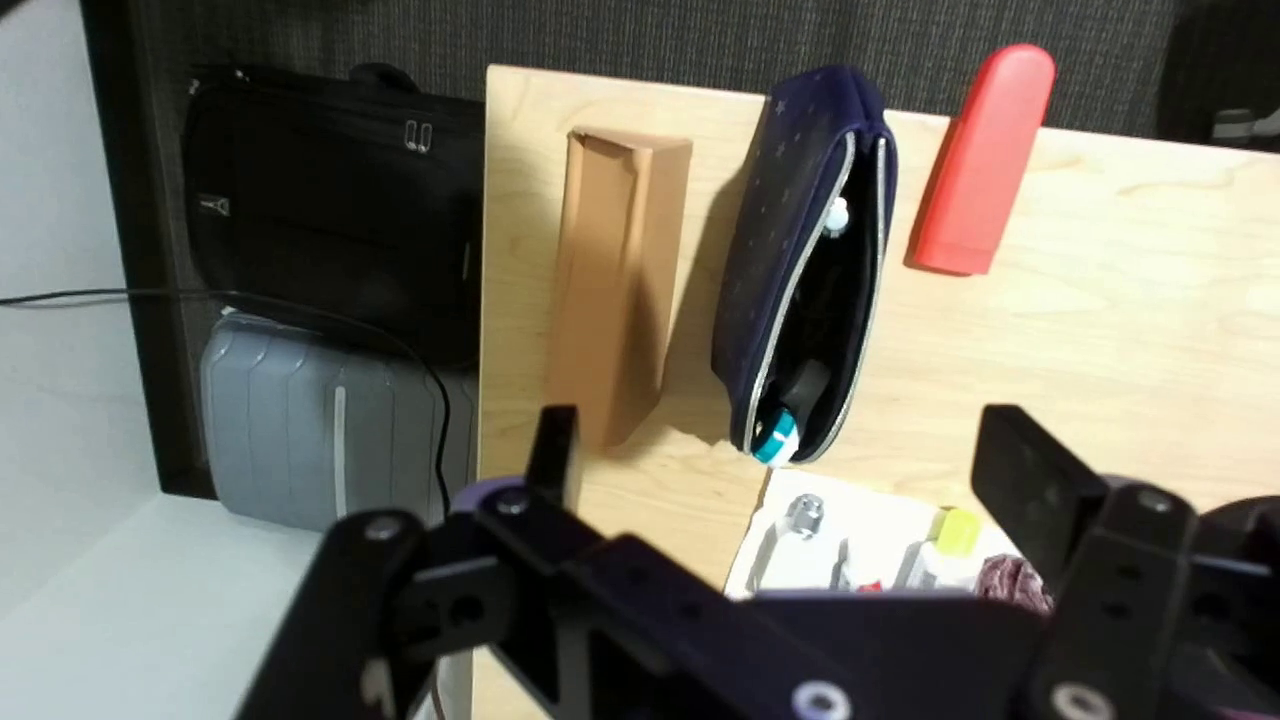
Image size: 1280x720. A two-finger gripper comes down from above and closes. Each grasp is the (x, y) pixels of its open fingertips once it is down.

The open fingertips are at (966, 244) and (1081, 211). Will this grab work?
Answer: No

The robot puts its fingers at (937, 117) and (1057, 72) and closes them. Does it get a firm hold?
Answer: Yes

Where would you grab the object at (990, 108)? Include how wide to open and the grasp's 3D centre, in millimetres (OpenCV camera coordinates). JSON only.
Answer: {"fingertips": [[923, 151], [1034, 172]], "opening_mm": 61, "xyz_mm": [179, -107, 393]}

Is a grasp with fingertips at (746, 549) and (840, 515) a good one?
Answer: Yes

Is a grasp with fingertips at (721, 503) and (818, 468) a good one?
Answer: No

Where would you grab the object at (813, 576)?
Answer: [[734, 561], [846, 508]]

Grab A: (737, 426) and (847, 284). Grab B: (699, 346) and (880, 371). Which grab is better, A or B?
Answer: B

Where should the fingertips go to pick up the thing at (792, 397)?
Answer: [[706, 316], [893, 315]]

